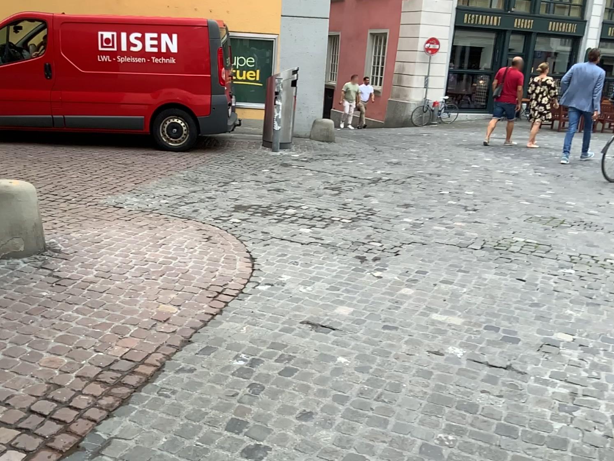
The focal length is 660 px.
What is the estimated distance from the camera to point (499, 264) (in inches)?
193

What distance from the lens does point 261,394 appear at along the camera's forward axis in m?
2.91

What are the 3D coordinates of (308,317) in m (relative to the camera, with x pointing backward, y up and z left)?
(-3.80, -0.50, -0.01)

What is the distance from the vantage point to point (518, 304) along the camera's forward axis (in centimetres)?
411

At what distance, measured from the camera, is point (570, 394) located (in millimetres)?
3011

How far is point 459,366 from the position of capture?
3236mm

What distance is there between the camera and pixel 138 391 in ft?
9.52

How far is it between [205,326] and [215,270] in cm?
93

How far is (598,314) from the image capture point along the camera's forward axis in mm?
4035

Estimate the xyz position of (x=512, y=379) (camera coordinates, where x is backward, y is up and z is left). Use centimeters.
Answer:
(-313, -70, -96)

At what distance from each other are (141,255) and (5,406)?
205 centimetres

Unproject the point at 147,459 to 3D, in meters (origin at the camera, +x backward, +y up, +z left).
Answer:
(-2.41, -0.85, 0.59)

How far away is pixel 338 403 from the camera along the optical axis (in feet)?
9.35

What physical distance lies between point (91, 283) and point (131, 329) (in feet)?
2.37

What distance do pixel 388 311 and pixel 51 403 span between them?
1.99m

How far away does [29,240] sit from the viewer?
4.39 m
